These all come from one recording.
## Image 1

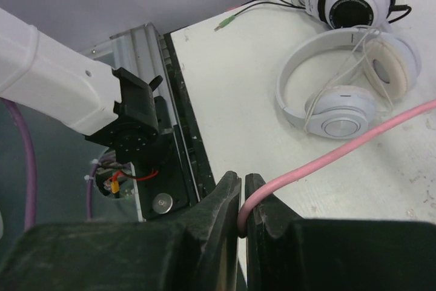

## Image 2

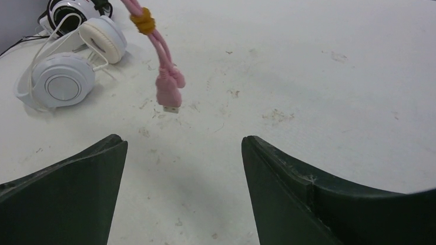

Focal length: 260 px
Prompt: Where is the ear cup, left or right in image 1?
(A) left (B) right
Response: (B) right

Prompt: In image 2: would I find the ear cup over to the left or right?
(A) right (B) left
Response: (B) left

